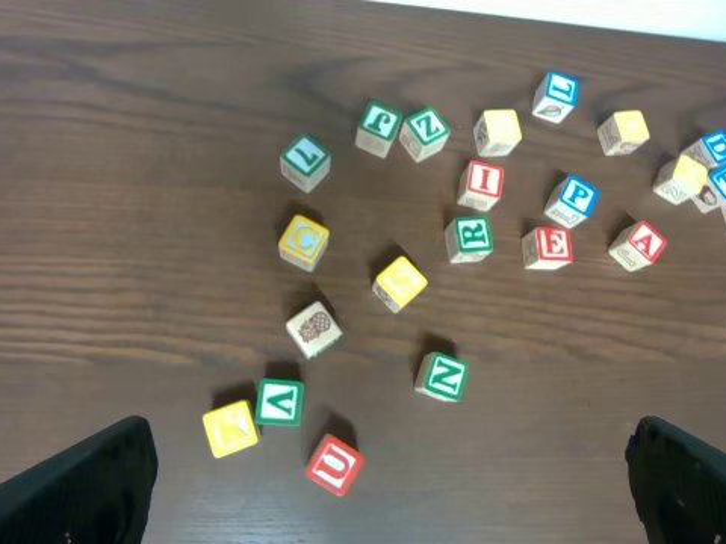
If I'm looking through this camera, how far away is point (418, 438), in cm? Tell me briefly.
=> Looking through the camera, point (418, 438) is about 37.8 centimeters away.
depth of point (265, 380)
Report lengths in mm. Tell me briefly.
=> From the lens, point (265, 380) is about 349 millimeters away.
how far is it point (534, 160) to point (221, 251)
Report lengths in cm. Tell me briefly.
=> In the real scene, point (534, 160) and point (221, 251) are separated by 29.4 centimeters, point to point.
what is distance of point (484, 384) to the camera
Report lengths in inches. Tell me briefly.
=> Measured from the camera, point (484, 384) is 15.6 inches away.
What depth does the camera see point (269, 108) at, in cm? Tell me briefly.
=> Point (269, 108) lies at roughly 43.8 centimeters from the camera.
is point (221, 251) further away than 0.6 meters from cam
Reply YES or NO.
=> NO.
